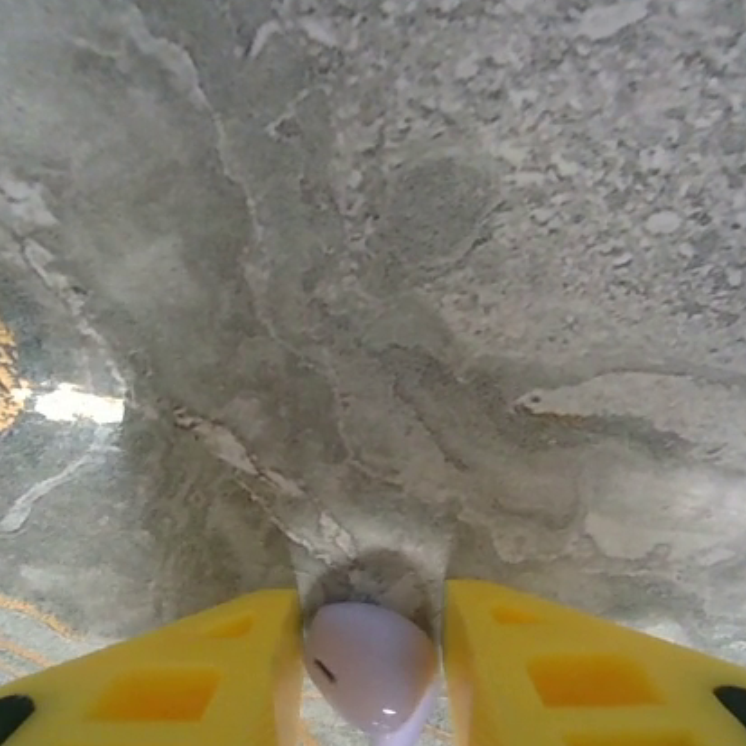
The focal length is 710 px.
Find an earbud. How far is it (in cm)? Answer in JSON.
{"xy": [371, 663], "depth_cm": 8.6}
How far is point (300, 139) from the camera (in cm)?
6.7
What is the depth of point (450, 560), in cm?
9.0
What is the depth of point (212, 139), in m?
0.067
